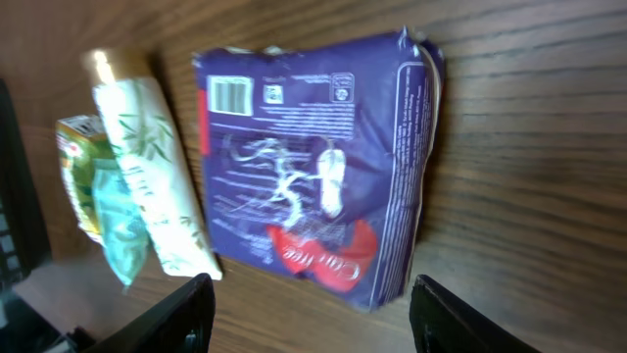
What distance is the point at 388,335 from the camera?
21.2 centimetres

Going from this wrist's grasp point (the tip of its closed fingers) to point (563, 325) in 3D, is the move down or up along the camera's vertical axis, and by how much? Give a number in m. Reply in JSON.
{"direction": "down", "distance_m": 0.039}

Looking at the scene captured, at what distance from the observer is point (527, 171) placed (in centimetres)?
14.9

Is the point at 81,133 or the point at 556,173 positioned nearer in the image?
the point at 556,173

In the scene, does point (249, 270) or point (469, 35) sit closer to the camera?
point (469, 35)

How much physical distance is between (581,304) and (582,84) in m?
0.10

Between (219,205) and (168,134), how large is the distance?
124mm

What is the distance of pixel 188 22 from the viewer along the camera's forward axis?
0.818 ft

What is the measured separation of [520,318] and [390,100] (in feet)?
0.45

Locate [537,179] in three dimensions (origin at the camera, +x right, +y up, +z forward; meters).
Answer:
(0.106, -0.002, 0.148)

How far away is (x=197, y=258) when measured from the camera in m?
0.29

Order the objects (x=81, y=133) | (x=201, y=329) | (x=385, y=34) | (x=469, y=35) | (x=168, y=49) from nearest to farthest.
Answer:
(x=201, y=329) → (x=385, y=34) → (x=469, y=35) → (x=168, y=49) → (x=81, y=133)

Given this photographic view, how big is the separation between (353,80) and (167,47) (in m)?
0.21

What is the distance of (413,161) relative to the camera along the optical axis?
13.0cm

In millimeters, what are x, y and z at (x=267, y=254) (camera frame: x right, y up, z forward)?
(-23, -42, 169)

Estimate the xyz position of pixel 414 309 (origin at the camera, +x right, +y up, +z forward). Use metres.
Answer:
(0.030, -0.039, 0.091)

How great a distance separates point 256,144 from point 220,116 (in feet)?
0.09

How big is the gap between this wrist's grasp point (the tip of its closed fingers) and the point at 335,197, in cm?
5.5

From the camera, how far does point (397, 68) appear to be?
0.12 metres

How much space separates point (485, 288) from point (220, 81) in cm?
18.0

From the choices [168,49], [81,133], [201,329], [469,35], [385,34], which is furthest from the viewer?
[81,133]

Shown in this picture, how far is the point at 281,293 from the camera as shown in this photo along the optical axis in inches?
10.18

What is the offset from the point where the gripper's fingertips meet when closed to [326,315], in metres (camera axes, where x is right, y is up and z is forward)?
(0.012, -0.070, 0.142)

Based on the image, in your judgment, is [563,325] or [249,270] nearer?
[563,325]

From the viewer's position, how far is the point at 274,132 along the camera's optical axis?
0.502 feet

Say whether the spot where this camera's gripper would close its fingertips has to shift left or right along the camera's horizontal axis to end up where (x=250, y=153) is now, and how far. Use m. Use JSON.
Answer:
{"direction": "left", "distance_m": 0.031}

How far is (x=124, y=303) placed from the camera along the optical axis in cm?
43.4
